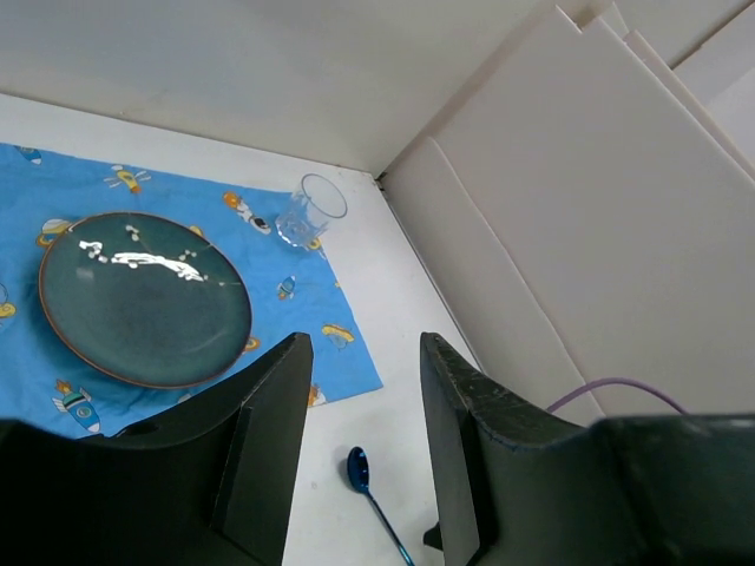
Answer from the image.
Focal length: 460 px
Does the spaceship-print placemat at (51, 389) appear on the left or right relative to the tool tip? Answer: left
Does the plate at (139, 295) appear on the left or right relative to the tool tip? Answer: left
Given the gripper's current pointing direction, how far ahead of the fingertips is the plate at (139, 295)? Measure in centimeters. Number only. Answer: 22.5
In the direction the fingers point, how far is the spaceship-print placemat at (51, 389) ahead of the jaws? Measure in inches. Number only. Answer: 4.0
